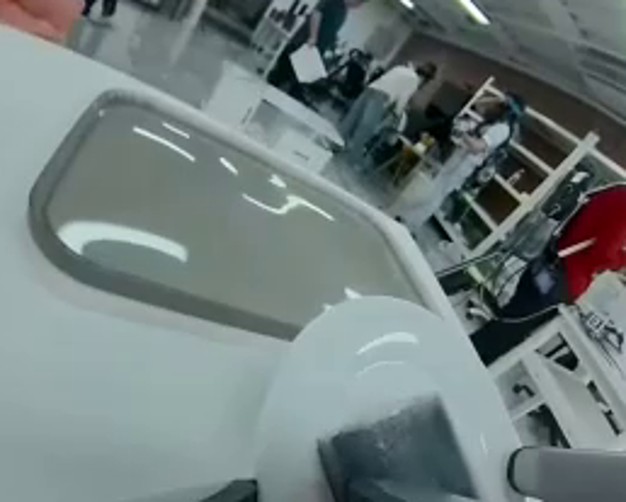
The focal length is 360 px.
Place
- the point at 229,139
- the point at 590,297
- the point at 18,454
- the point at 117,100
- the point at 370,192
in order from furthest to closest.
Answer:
the point at 370,192 > the point at 590,297 > the point at 229,139 > the point at 117,100 > the point at 18,454

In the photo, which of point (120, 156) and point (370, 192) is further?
point (370, 192)

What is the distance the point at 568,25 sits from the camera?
320.8 centimetres

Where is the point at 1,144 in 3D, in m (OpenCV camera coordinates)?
(-0.197, -0.074, 0.190)

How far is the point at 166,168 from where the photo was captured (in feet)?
0.918

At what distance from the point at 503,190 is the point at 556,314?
3049mm

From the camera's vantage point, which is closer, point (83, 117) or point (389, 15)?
point (83, 117)

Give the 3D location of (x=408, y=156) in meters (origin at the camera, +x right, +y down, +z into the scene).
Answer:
(1.018, -1.020, 3.845)

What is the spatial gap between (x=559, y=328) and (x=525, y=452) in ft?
4.623

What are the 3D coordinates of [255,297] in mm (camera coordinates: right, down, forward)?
(-36, 29, 228)

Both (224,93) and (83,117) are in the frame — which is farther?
(224,93)

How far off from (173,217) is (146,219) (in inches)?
0.87

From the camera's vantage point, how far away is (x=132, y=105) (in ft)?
1.071

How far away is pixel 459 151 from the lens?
3055 millimetres

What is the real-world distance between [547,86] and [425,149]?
226.5cm

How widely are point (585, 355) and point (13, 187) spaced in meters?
1.551

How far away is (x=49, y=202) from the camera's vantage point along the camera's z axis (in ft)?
0.564

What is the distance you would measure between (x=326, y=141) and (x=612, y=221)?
77.04 inches

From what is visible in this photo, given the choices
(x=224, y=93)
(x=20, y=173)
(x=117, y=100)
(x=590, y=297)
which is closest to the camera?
(x=20, y=173)

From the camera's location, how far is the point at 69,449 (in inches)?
4.07

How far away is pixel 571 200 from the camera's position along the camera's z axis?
1.268m

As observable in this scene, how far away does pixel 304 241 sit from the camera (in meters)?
0.329

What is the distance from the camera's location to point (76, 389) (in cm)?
12.2
